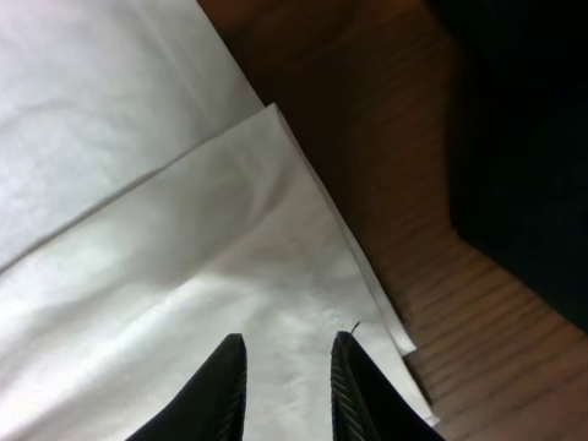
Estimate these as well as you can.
Does the black garment at x=569, y=172 lie left or right of the jaws?
Answer:
Right
Along the approach direction, how far is the black garment at x=569, y=172 past the fingertips?
Answer:
3.4 cm
vertical gripper-frame offset to the black garment at x=569, y=172?
Answer:
Up by 3.7 cm
